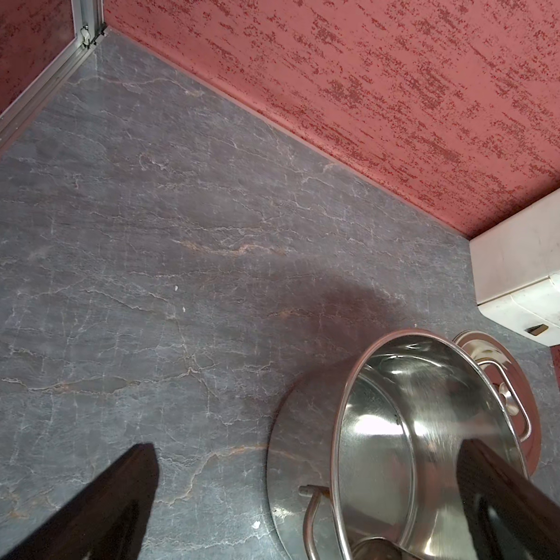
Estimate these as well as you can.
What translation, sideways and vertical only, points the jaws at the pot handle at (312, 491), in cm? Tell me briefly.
Shift 0.4cm to the right and 18.4cm down.
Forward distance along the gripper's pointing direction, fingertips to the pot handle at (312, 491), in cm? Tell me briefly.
Something like 10.0cm.
